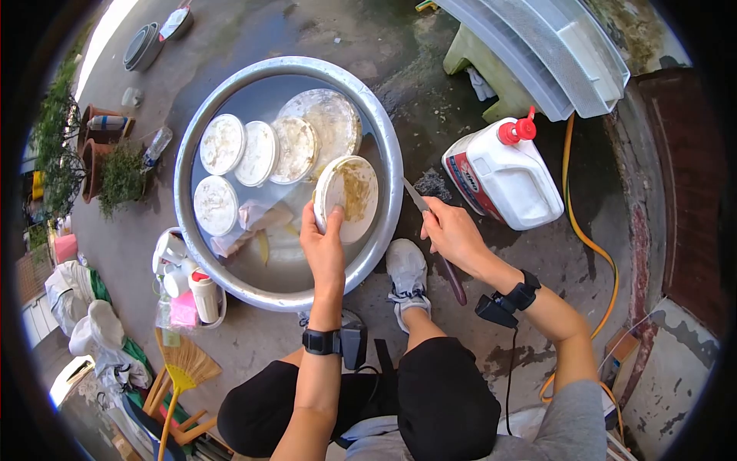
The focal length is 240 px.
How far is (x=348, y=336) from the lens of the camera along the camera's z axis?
298mm

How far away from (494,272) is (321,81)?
45.4cm

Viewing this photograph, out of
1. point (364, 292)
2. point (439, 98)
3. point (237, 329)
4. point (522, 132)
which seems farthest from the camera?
point (237, 329)

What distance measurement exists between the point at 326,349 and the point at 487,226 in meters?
0.483

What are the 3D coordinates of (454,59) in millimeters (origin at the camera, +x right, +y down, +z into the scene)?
(182, -407, 403)

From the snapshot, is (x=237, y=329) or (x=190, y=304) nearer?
(x=190, y=304)

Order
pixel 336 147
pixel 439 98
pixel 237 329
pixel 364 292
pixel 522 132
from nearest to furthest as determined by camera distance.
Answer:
1. pixel 522 132
2. pixel 336 147
3. pixel 439 98
4. pixel 364 292
5. pixel 237 329

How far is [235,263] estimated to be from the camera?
0.506m

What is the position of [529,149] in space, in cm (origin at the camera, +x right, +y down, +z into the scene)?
(23.1, -13.3, 27.9)

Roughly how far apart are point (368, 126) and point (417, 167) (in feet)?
0.578

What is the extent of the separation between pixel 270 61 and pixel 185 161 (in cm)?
31.6

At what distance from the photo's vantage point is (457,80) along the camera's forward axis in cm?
47.6

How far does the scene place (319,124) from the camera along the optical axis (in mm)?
422

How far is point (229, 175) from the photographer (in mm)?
455

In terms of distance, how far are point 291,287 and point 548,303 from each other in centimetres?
56.9

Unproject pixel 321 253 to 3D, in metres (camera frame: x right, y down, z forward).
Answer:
(-0.071, 0.021, 0.310)

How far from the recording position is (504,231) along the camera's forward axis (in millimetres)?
564

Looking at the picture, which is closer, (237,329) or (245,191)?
(245,191)

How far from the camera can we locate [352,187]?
370mm

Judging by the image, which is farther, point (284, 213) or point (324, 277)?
point (284, 213)

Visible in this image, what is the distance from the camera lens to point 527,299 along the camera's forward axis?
25.7 cm

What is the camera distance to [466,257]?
289 millimetres

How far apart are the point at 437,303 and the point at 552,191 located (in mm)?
448
